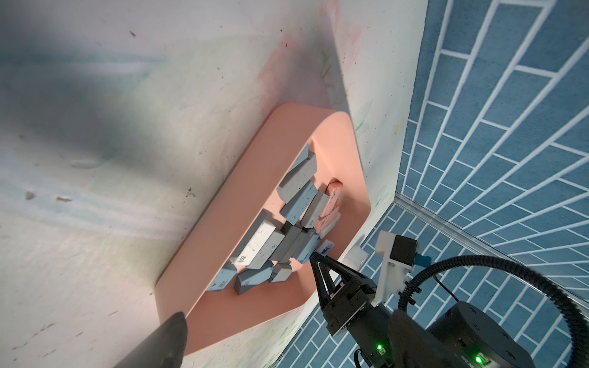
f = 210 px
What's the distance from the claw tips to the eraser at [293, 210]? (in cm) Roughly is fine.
12

